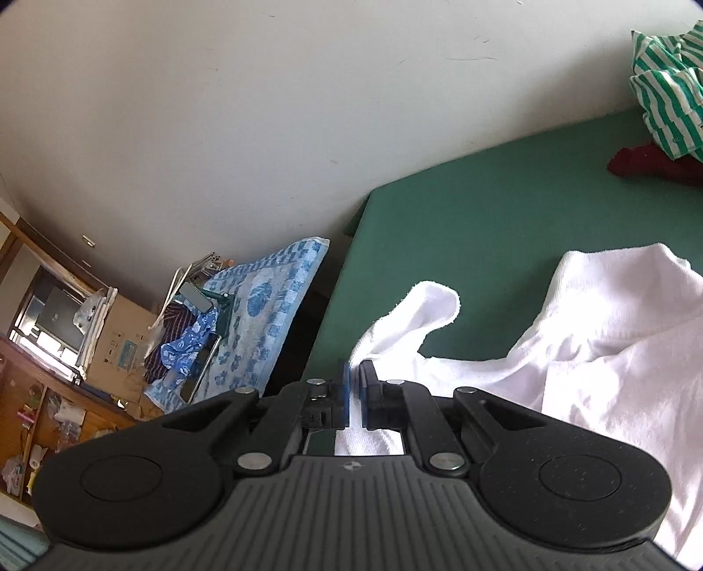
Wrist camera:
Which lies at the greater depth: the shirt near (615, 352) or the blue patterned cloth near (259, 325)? The blue patterned cloth.
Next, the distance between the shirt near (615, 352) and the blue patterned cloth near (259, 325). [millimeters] Approximately 515 mm.
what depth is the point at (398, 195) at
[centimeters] Approximately 51.7 cm.
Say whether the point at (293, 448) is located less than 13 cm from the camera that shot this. Yes.
